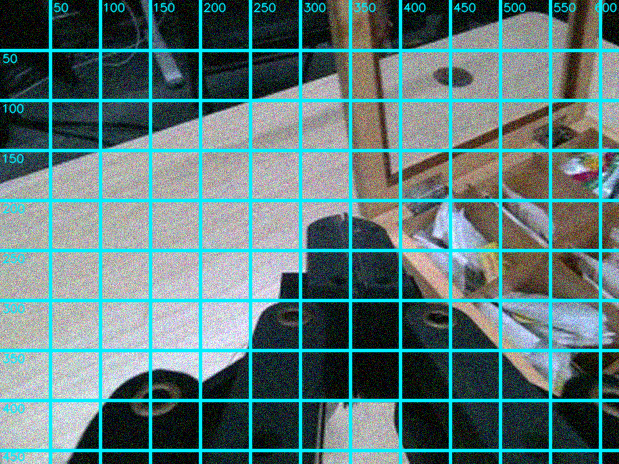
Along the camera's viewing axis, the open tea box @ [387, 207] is 29.4 cm out.
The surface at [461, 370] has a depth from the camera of 6.1 cm.
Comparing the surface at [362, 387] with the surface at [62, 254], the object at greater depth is the surface at [62, 254].
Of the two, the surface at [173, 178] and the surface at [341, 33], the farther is the surface at [173, 178].
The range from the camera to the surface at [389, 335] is 8.4 cm.
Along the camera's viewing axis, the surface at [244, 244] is 37.1 cm out.
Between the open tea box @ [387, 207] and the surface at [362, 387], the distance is 21.7 cm.
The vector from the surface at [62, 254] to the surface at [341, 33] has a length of 30.2 cm.
